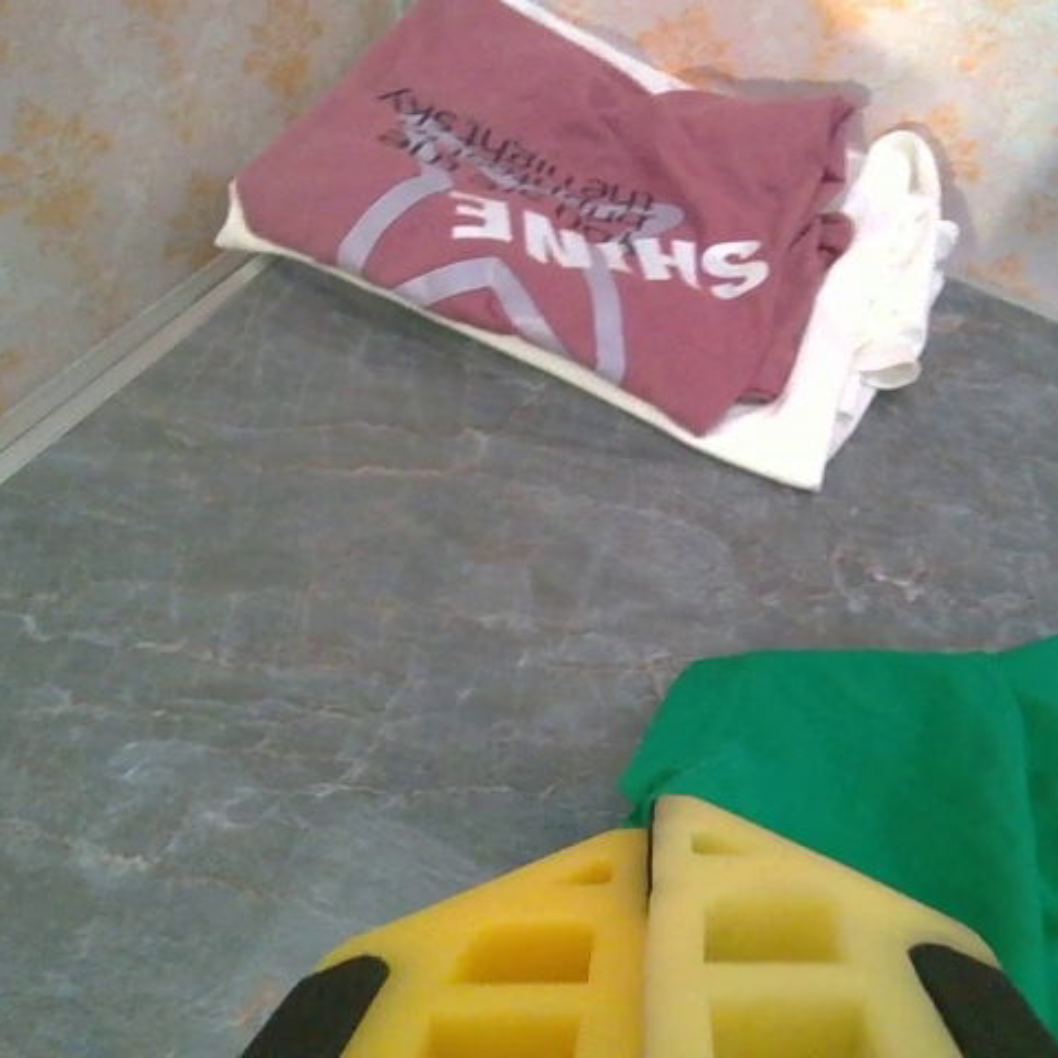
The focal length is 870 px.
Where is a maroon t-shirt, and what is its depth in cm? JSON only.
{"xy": [486, 170], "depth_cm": 38.4}
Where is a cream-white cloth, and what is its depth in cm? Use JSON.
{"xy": [862, 342], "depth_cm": 39.0}
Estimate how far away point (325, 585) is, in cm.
28.7
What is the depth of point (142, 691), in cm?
25.5
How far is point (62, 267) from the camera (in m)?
0.35
